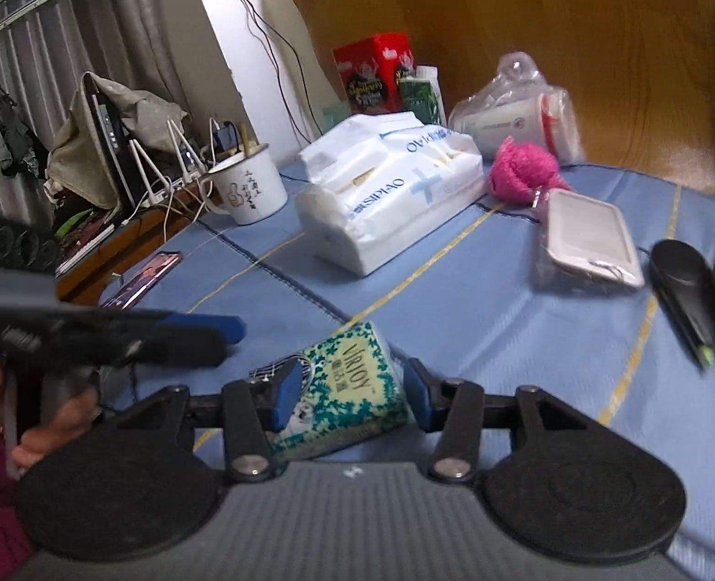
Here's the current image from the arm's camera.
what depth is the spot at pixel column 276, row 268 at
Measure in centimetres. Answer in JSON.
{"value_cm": 30.0}
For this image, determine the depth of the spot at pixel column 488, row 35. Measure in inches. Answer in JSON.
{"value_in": 13.6}
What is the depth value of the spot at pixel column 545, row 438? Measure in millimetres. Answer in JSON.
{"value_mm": 60}
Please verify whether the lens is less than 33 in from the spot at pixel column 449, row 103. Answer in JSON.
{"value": true}
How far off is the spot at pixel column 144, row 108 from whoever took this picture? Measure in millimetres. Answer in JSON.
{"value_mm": 623}
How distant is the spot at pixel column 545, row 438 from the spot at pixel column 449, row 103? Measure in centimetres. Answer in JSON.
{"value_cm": 53.2}
